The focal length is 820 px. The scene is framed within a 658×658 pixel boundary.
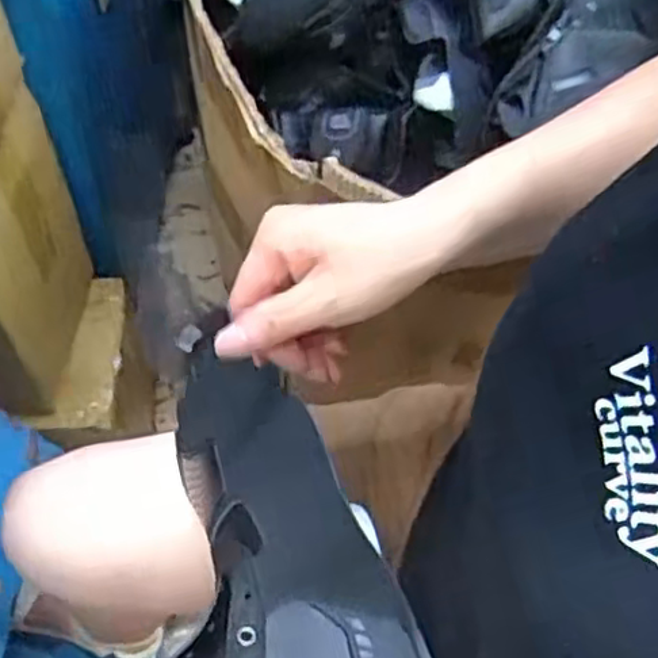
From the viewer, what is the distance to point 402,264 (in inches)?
15.44

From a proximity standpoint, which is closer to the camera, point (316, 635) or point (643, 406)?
point (643, 406)

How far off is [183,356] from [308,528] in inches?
34.60

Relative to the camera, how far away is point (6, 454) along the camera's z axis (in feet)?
2.434

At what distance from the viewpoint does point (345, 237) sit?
396mm

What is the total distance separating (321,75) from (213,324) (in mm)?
469

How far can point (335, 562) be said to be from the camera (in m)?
0.387

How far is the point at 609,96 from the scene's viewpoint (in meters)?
0.459

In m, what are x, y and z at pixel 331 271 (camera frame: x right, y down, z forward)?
(0.001, -0.025, 0.389)

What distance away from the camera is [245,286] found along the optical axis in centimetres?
39.4

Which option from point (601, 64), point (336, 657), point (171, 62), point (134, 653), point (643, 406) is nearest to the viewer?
point (643, 406)

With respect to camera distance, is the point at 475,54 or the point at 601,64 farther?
the point at 475,54

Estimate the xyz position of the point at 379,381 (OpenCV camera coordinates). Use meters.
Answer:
(0.045, 0.048, 0.728)

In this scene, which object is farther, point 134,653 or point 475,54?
point 134,653

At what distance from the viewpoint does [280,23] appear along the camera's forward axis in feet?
2.929

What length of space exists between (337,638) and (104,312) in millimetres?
747

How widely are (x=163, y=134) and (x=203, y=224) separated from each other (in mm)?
172

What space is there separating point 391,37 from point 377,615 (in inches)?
27.97

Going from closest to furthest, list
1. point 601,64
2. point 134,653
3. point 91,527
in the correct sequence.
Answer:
point 91,527, point 601,64, point 134,653

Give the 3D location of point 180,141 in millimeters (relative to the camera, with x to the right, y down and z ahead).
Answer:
(-260, -319, 1489)

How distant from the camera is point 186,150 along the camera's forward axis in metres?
1.498

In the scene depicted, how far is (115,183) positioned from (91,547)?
0.956 meters

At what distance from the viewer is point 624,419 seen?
25.6cm
